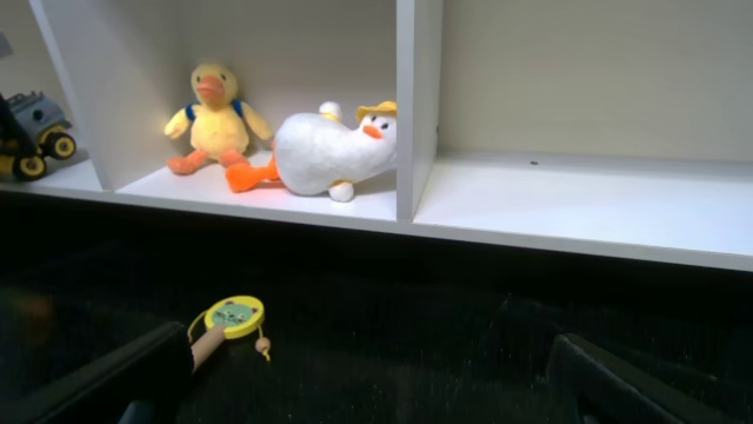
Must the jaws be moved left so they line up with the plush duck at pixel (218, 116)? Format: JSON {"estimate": true}
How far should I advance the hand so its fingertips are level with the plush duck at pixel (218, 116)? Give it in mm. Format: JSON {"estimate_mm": 366}
